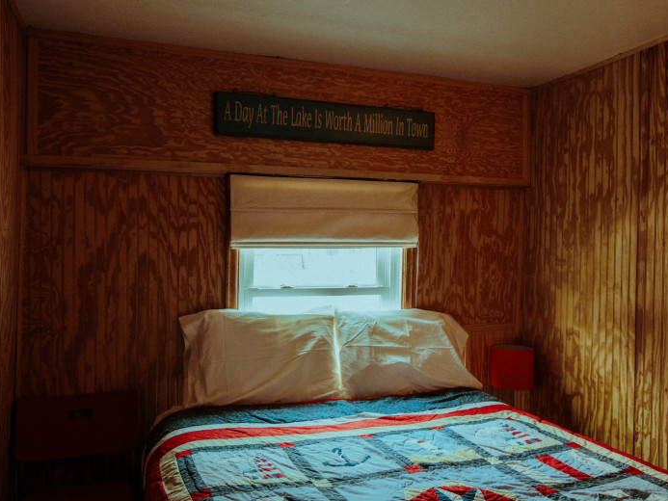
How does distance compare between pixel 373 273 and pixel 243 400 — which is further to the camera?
pixel 373 273

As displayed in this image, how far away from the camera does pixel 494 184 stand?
3.60 m

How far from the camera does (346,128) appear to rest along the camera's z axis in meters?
3.26

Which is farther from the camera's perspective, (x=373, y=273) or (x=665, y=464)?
(x=373, y=273)

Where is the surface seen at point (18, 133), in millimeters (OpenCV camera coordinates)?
(-1544, -574, 2645)

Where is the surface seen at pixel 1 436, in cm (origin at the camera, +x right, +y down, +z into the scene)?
(-154, 87, 251)

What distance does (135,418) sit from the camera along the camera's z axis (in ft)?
9.14

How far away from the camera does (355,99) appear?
330cm

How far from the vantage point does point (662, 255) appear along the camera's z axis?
2.75m

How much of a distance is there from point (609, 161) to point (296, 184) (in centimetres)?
182

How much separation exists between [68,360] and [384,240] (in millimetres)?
1888

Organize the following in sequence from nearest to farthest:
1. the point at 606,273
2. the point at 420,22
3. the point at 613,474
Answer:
1. the point at 613,474
2. the point at 420,22
3. the point at 606,273

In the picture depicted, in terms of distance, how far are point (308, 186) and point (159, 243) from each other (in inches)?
35.8

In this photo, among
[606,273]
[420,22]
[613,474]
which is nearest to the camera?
[613,474]

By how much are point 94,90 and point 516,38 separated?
2.23 m

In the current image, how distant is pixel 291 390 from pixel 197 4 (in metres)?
1.96

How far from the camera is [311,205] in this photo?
10.4ft

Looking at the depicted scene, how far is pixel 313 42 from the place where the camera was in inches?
114

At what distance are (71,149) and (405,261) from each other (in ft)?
6.63

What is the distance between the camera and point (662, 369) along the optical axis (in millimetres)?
2734

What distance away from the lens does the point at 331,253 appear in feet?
11.0

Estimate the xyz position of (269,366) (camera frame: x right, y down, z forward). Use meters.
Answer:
(-0.35, 0.63, 2.89)

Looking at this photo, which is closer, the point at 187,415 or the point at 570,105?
the point at 187,415
